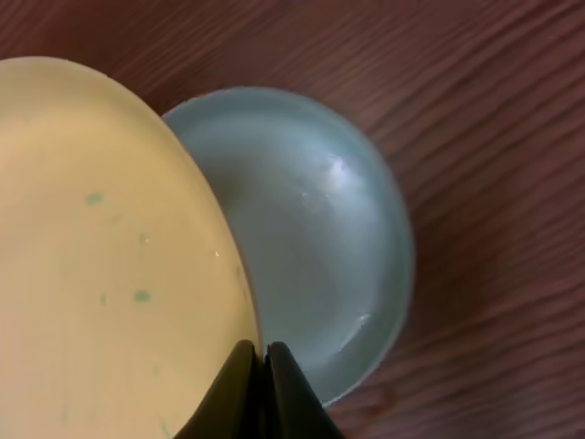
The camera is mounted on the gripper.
From the look of it, the spot at pixel column 105, row 65 is 25.4 centimeters from the camera.
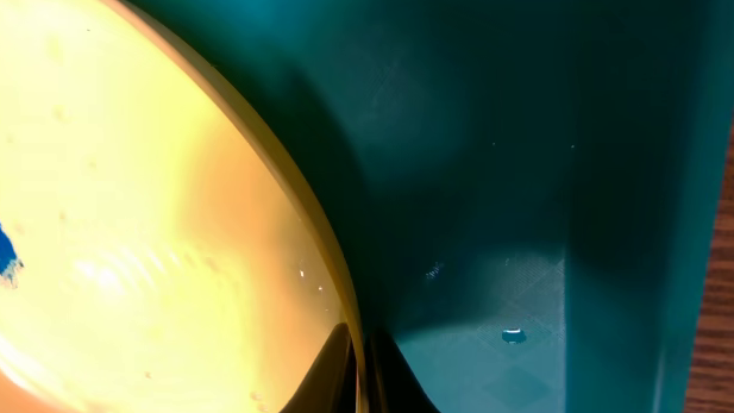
From the look of it, the spot at pixel column 245, row 99 is 8.2 centimeters from the camera.
